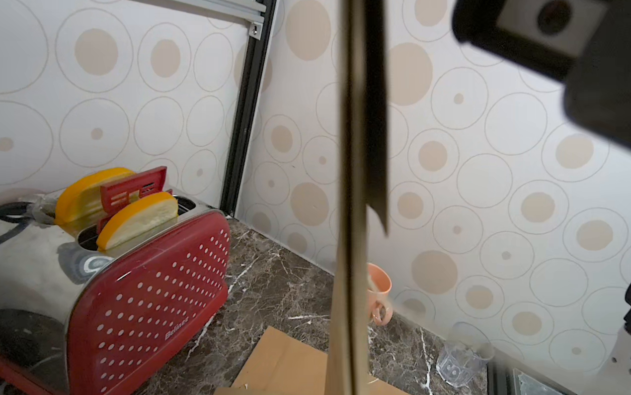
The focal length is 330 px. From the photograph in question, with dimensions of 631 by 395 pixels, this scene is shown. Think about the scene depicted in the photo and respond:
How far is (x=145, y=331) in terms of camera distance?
0.425 m

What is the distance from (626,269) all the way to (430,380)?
42.4cm

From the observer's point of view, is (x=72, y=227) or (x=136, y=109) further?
(x=136, y=109)

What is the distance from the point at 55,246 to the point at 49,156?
0.204 m

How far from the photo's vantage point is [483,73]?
1.957 ft

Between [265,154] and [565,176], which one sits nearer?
[565,176]

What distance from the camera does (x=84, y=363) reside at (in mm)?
366

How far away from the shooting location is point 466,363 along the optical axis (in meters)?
0.580

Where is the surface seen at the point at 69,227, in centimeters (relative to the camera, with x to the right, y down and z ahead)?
(-26.1, 3.3, 39.6)

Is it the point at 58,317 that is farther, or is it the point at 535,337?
the point at 535,337

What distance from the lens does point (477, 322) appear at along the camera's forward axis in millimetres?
712

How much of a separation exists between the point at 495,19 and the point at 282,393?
0.530 metres

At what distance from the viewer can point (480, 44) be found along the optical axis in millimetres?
72

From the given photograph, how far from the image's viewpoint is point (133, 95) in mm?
592

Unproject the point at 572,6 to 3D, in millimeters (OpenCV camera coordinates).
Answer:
(48, -33, 60)

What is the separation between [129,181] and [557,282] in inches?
29.70

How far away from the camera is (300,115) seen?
2.578 feet

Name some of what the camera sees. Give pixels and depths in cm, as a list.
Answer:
- red toaster (131,302): 38.6 cm
